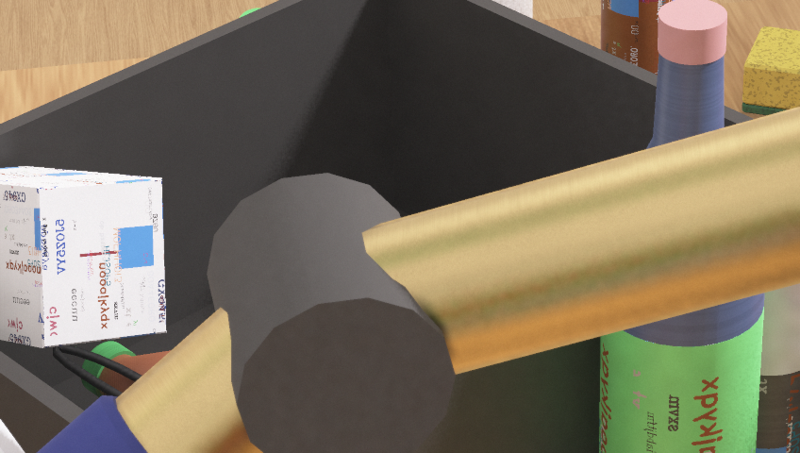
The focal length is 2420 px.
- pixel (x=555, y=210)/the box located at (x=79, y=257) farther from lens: the box located at (x=79, y=257)
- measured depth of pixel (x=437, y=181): 144 centimetres
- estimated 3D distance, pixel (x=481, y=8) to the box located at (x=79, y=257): 32 centimetres
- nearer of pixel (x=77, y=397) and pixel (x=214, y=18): pixel (x=77, y=397)
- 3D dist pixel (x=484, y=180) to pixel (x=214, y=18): 203 centimetres
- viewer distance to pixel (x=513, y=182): 139 centimetres
